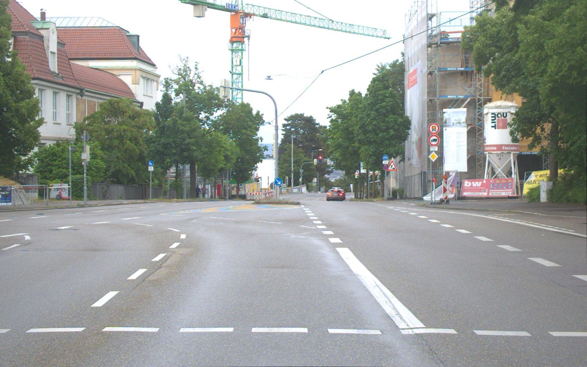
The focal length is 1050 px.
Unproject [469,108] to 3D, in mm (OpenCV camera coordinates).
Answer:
(12190, -4834, 71751)

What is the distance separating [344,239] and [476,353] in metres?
14.5

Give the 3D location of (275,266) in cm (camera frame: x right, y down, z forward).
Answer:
(-25, 137, 1673)

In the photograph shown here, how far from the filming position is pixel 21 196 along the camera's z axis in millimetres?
48058

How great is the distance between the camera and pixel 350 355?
28.6 ft

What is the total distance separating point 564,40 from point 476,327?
97.4 ft

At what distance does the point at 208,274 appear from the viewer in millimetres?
15370

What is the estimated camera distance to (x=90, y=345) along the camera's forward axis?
351 inches

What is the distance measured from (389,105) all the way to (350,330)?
218ft

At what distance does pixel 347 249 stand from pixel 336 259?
242 cm

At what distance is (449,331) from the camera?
9974mm

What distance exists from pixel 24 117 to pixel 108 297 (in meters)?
49.0

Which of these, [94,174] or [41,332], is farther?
[94,174]

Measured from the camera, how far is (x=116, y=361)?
8.36 m

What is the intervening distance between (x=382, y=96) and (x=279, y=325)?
67.8 metres

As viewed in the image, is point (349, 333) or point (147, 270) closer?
point (349, 333)

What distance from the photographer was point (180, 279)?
1446 cm

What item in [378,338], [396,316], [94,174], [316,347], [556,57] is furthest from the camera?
[94,174]

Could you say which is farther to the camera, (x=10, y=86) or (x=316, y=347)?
(x=10, y=86)

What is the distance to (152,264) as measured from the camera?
667 inches

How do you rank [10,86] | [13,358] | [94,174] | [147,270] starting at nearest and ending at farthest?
[13,358], [147,270], [10,86], [94,174]

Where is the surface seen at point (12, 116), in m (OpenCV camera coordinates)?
(-16.30, -3.67, 61.08)

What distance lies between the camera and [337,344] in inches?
363
